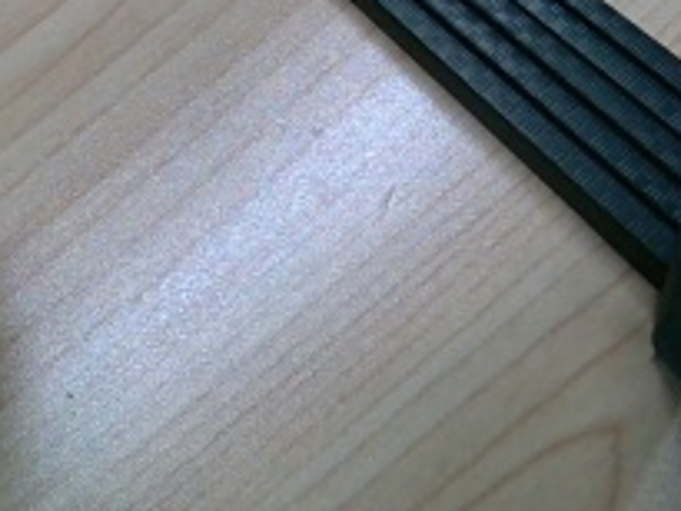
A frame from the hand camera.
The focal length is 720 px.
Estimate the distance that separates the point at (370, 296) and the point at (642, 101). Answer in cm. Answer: The distance is about 5.0 cm.
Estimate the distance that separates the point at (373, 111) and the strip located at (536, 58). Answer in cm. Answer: The distance is about 2.5 cm.
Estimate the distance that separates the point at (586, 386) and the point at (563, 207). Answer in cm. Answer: The distance is about 2.5 cm.
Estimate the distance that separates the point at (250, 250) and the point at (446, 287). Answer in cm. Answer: The distance is about 2.7 cm.
